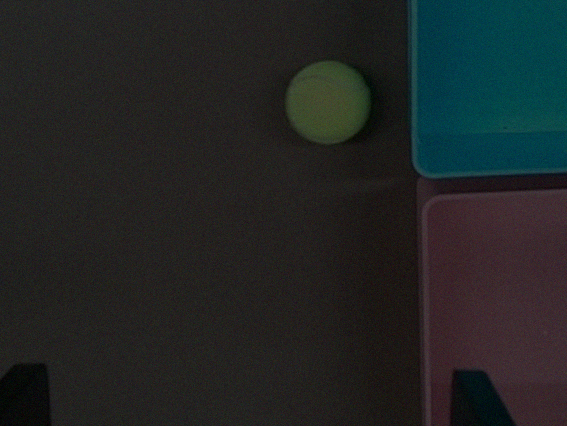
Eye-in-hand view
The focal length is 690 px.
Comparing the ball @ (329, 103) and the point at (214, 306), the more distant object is the point at (214, 306).
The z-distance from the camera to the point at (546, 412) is 0.66 metres.
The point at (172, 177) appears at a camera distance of 0.61 metres.
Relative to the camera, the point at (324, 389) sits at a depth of 0.66 metres.
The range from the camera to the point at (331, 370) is 0.66 metres.
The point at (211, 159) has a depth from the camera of 0.60 metres.
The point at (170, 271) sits 0.63 metres from the camera.
